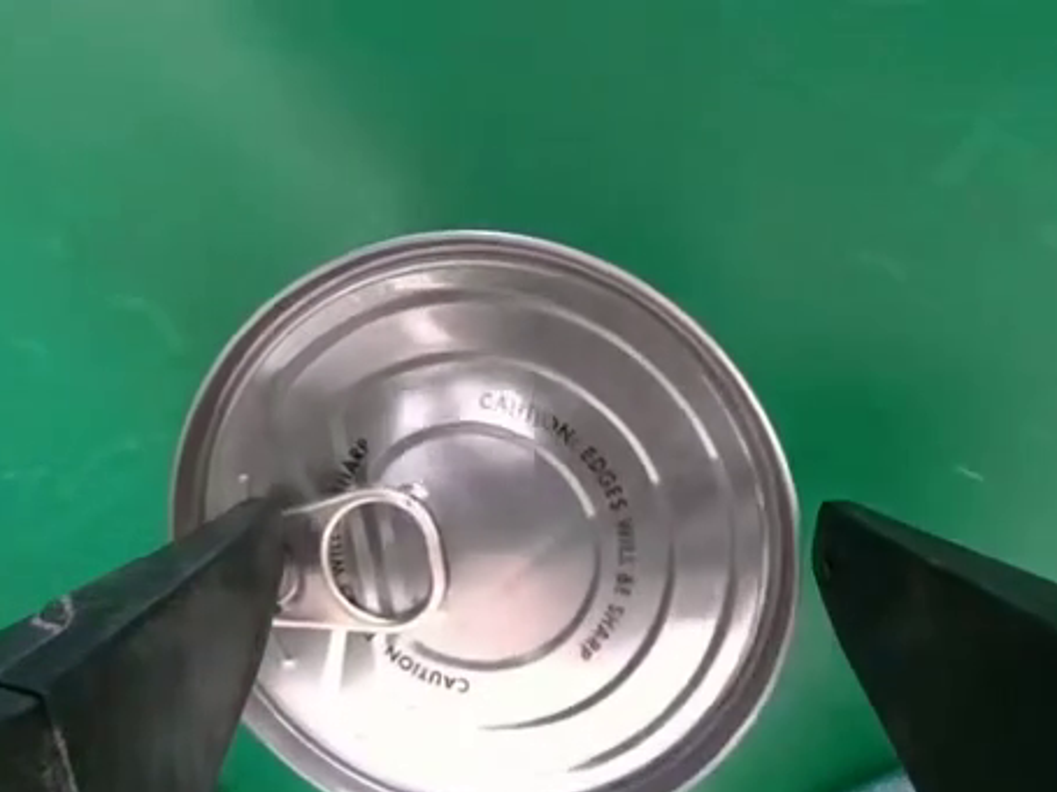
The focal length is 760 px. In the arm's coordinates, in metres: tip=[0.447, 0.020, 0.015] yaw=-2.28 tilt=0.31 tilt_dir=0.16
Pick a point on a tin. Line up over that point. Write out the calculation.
Tin: at (486, 533)
Where the gripper would land: (571, 533)
Error right in the picture ≈ -0.013 m
Error up in the picture ≈ 0.000 m
Picture right, in the arm's axes = (cos(yaw), sin(yaw)) = (cos(-2.28), sin(-2.28)) = (-0.651, -0.759)
Picture up, in the arm's axes = (-sin(yaw), cos(yaw)) = (0.759, -0.651)
Move = error right × picture right + error up × picture up = -0.013 × (-0.651, -0.759) + 0.000 × (0.759, -0.651) = (0.008, 0.010) m
Target = tip + move = (0.447, 0.020) + (0.008, 0.010) = (0.455, 0.030) m
Length of the move = √(0.008² + 0.010²) = 0.013 m
Lined up before the move (within 0.02 m)? 0.013 < 0.02, so yes
